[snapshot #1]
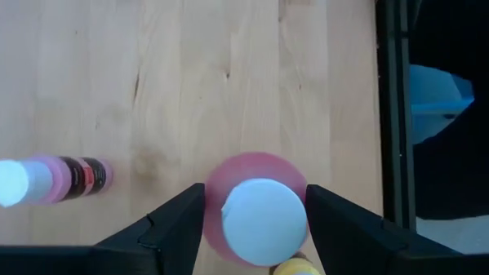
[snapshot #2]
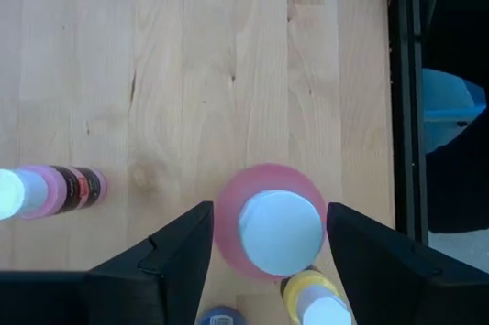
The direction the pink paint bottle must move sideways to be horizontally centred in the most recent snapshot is right.
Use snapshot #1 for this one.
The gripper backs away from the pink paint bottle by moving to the right.
